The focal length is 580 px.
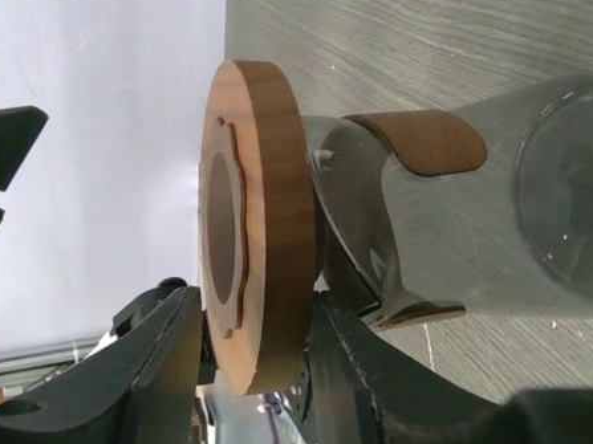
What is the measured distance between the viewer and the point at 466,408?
0.073 m

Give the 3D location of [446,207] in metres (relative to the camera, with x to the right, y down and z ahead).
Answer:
(0.041, -0.004, 0.160)

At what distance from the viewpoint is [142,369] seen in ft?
0.290

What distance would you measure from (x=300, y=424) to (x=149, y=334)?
1.533 ft

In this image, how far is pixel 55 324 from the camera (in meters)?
0.848

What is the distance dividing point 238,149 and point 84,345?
83.7 cm

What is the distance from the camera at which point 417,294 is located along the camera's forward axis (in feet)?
0.500

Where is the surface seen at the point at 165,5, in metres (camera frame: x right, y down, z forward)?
(-0.159, -0.262, 0.689)

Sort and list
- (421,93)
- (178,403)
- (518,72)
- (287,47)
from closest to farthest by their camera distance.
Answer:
1. (178,403)
2. (518,72)
3. (421,93)
4. (287,47)

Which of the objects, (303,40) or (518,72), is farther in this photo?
(303,40)

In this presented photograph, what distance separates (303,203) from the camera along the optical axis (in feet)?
0.412

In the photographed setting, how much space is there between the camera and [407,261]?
0.494ft

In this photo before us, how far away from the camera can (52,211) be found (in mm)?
759

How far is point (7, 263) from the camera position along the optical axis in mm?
769

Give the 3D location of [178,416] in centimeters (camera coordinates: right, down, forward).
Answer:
(-2.3, 3.8, 11.0)

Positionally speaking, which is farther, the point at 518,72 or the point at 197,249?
the point at 197,249

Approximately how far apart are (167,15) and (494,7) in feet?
1.716

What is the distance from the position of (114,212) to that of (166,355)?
0.739m

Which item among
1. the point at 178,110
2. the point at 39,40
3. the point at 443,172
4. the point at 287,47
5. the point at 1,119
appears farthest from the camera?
the point at 178,110

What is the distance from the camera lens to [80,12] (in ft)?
2.149

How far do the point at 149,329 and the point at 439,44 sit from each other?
0.243 metres

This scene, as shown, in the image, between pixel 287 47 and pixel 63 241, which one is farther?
pixel 63 241

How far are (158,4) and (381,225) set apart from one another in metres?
0.626
